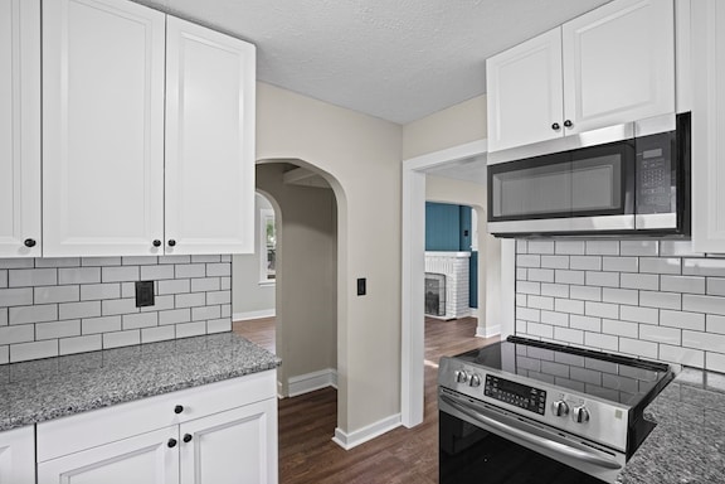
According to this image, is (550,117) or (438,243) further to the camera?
(438,243)

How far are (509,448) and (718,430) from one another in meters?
0.72

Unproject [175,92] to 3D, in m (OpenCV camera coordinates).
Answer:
(-0.80, -0.64, 1.68)

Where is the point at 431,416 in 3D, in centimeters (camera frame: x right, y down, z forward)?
(57, 145, 318)

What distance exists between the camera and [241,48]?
1841 millimetres

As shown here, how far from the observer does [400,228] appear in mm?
3041

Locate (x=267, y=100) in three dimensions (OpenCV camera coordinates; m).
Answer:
(-0.57, -0.85, 2.35)

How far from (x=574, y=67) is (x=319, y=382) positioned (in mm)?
3398

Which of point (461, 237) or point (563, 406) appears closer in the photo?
point (563, 406)

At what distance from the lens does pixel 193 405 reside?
1490mm

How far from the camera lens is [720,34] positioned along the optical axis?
119cm

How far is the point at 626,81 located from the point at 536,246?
0.96 meters

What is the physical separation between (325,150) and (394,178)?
65cm

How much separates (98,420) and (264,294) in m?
6.15

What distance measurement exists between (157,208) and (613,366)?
6.93ft

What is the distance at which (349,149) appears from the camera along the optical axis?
275 cm

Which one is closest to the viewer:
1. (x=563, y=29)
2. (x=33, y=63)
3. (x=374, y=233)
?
(x=33, y=63)

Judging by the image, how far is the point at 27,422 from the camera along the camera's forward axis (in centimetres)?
119

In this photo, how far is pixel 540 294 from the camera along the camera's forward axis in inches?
84.4

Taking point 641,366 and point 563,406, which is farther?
point 641,366

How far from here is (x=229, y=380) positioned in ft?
5.19

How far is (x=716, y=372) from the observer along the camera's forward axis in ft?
4.95

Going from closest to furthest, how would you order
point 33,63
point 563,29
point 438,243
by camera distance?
point 33,63
point 563,29
point 438,243
